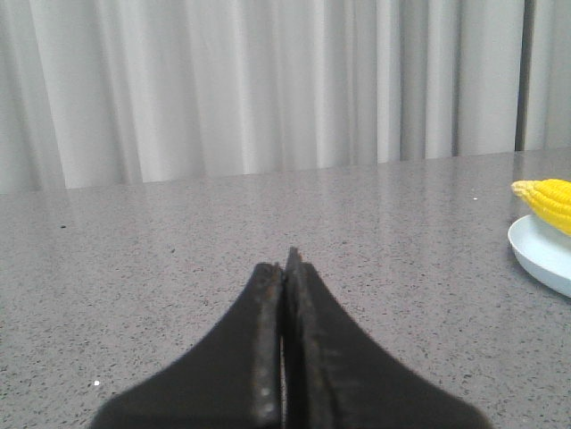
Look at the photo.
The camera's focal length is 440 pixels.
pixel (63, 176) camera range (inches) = 29.2
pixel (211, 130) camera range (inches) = 29.5
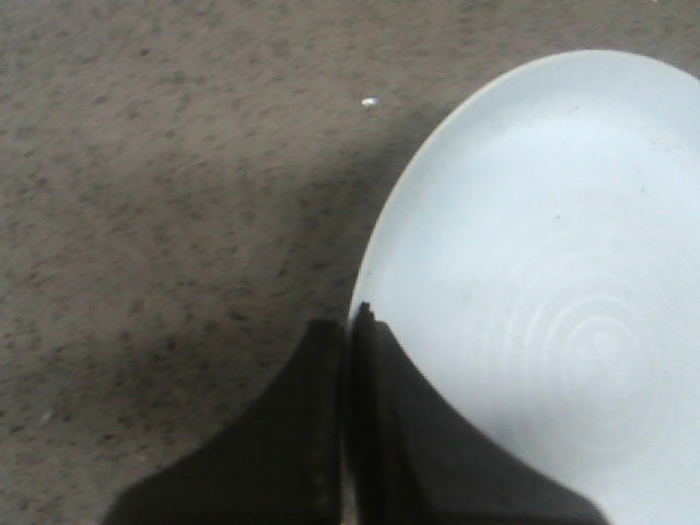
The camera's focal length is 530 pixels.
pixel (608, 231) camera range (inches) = 7.1
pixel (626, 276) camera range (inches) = 7.1
